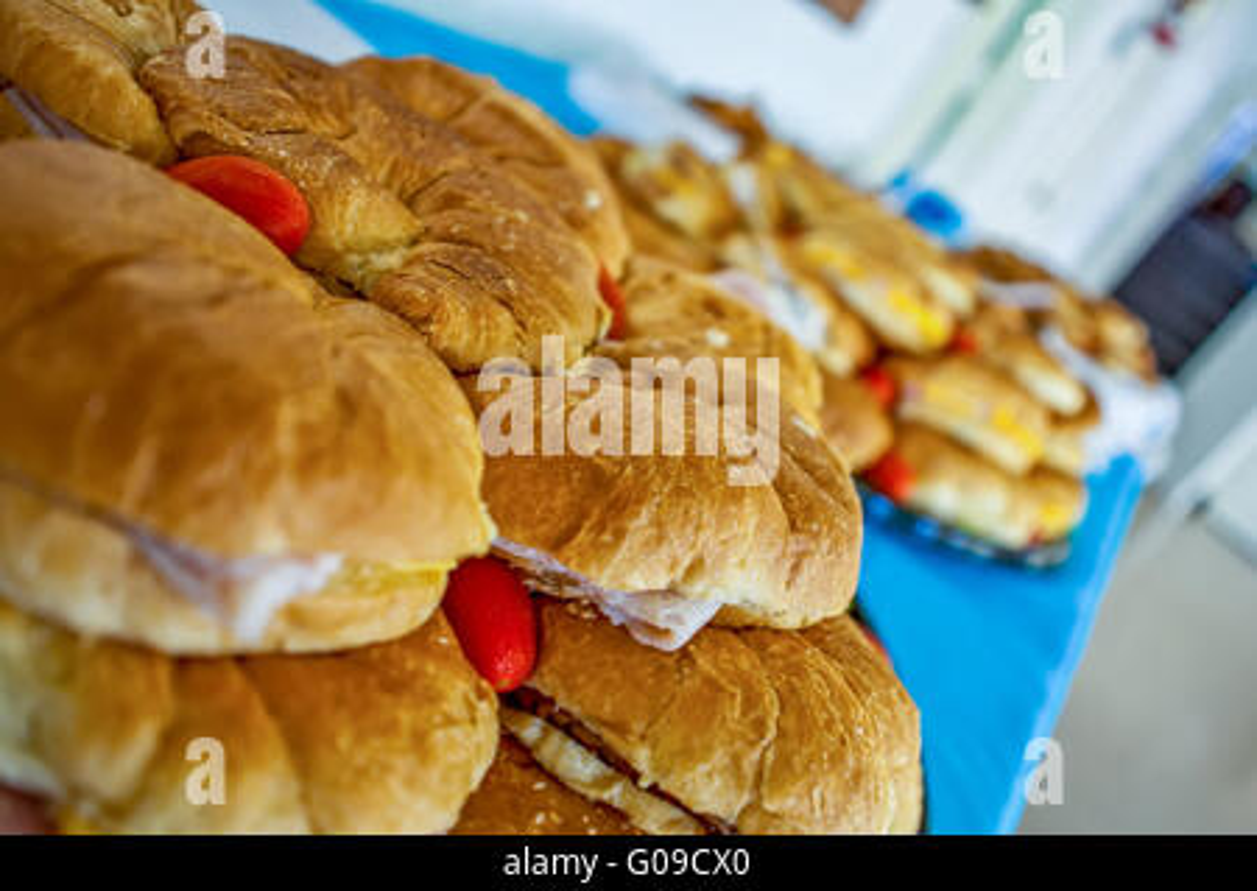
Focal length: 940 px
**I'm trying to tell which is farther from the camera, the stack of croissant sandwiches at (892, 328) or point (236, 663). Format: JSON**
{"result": "stack of croissant sandwiches at (892, 328)"}

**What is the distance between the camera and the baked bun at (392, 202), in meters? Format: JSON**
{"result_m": 0.267}

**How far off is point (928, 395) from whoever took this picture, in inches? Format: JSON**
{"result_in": 21.0}

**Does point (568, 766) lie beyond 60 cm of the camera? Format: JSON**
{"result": false}

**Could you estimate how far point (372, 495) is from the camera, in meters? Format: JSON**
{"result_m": 0.189}

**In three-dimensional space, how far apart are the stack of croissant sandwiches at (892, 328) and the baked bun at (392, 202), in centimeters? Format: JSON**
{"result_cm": 35.5}

